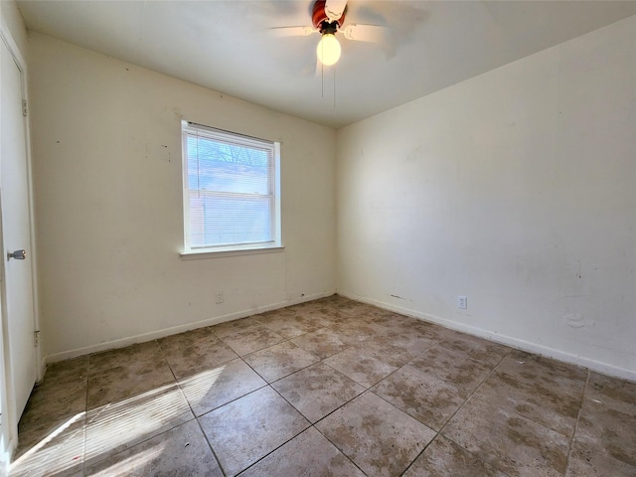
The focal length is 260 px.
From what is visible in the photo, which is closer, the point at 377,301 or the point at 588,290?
the point at 588,290

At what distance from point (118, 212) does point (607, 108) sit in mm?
3818

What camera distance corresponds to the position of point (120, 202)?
7.36 ft

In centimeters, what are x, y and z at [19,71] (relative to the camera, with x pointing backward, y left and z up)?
(-170, 194, 109)

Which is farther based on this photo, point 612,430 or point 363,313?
point 363,313

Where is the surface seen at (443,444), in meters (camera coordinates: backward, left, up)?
(-1.29, -0.62, -1.01)

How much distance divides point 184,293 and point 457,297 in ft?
8.99

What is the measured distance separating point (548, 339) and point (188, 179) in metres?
3.51

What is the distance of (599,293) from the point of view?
1.92 meters

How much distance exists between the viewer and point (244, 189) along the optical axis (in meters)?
3.04

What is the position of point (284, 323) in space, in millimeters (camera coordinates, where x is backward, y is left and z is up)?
(-2828, 359, -915)

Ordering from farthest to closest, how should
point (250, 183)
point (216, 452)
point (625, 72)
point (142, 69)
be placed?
point (250, 183), point (142, 69), point (625, 72), point (216, 452)

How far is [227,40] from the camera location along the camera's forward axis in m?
1.94

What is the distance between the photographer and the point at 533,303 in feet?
7.23

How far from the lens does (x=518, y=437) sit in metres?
1.33

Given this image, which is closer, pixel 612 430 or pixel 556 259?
pixel 612 430

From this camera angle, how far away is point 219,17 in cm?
173

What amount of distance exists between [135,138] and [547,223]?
3527mm

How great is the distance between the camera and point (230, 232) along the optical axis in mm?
2961

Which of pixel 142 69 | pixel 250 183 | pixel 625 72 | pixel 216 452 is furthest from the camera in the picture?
pixel 250 183

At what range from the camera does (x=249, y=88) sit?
8.71 feet

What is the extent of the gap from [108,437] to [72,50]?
2683mm

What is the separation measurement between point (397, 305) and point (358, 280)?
0.66 meters
